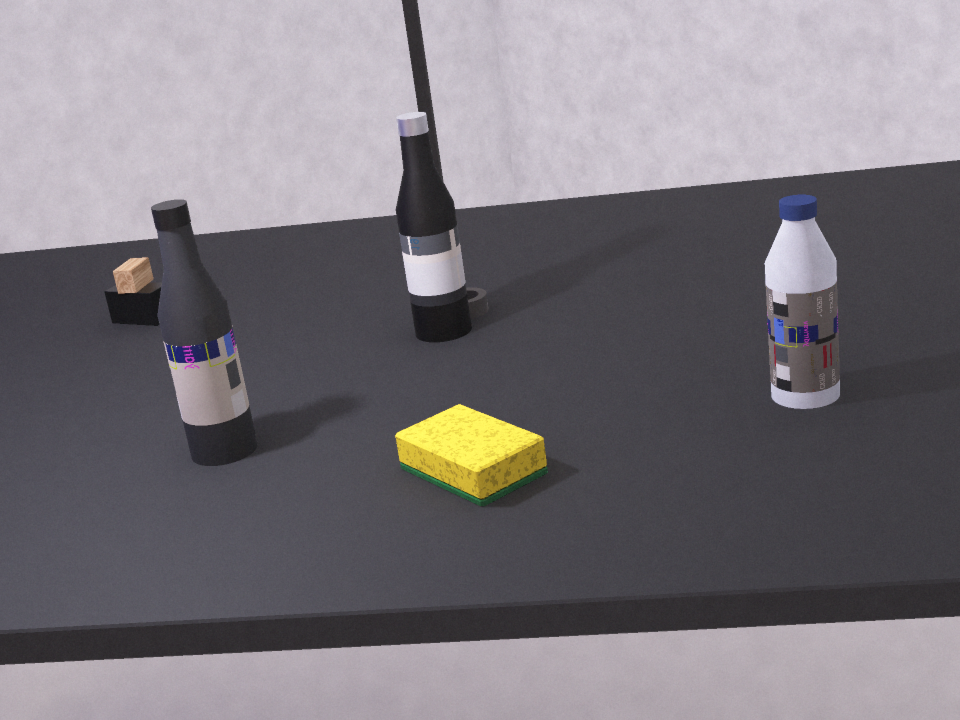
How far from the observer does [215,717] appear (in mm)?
2325

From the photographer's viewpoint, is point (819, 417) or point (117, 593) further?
point (819, 417)

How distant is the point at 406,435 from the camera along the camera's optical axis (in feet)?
3.63

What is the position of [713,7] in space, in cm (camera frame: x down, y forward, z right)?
(-94.0, 355.9, 62.3)

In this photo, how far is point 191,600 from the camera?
973 mm

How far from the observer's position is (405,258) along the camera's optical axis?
1362 millimetres

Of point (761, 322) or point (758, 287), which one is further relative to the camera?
point (758, 287)

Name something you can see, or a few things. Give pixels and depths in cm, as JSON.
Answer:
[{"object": "block", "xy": [135, 305], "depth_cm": 154.4}, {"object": "sponge", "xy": [472, 454], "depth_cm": 105.7}]

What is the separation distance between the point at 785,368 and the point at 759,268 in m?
0.35

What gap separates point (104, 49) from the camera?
3299 mm

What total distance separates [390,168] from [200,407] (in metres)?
2.91

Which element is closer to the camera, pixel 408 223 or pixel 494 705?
pixel 408 223

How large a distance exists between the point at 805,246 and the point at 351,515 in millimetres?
426

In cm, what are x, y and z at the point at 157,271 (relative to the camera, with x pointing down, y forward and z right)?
(-11.6, 174.2, -42.1)

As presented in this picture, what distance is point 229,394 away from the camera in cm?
116.0

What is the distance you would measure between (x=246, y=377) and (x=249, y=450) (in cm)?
18.6

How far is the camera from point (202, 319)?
112.7 centimetres

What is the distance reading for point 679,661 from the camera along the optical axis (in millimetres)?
2300
